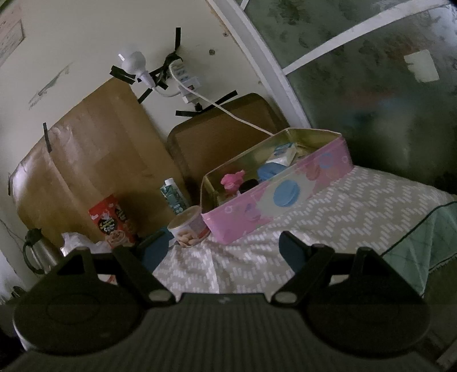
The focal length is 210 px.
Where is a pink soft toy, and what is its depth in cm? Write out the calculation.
Location: (232, 182)
Edges: (225, 191), (237, 171)
Span in pixels = √((237 - 225)² + (191 - 171)²) = 23 px
Physical span ≈ 5.7 cm
Depth = focal length · physical span / span in pixels = 210 · 5.7 / 23 = 52.0 cm
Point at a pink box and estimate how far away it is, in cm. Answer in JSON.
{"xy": [254, 208], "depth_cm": 32.4}
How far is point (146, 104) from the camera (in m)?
0.587
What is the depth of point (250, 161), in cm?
58.4
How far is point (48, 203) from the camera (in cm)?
58.4
